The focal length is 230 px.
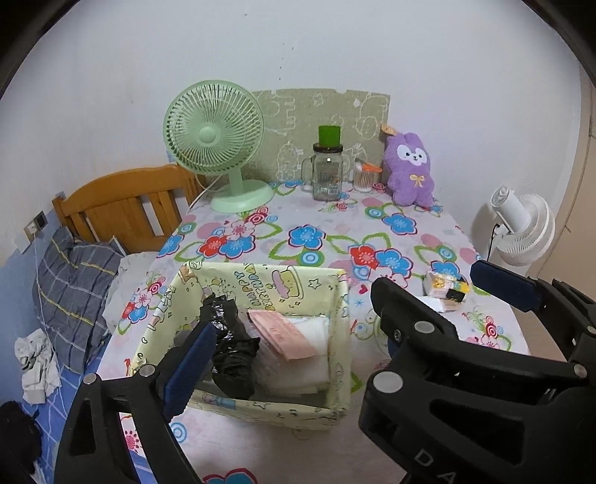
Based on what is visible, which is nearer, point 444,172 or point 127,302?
point 127,302

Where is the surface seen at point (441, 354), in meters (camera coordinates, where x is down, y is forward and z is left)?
(0.028, 0.054, -0.042)

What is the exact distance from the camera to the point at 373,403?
4.8 cm

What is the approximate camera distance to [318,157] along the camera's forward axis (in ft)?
1.64

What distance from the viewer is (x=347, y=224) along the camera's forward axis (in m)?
0.49

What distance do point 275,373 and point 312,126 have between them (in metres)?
0.61

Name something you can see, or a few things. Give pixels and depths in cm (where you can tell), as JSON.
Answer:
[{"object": "plaid pillow", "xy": [71, 283]}, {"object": "pale yellow cartoon-print storage box", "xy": [337, 309]}, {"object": "pink packet", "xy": [287, 333], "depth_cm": 22.8}, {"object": "purple plush rabbit", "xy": [408, 168], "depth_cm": 51.5}, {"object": "small toothpick jar", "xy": [365, 179], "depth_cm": 58.4}, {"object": "green desk fan", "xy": [216, 142], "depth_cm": 38.5}]

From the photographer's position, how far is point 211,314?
0.20 metres

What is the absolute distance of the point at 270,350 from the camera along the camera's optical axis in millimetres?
213

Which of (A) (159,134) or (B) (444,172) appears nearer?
(A) (159,134)

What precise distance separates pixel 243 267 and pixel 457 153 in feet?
2.48

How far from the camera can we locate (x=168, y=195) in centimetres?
67.5

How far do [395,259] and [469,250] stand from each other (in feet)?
0.68

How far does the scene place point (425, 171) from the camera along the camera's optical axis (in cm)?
51.5

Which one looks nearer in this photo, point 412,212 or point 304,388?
point 304,388

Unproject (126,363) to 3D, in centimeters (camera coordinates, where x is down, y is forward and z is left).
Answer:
(15.6, 24.5, 26.2)

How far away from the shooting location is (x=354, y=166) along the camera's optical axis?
597 mm

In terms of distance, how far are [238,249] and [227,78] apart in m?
0.49
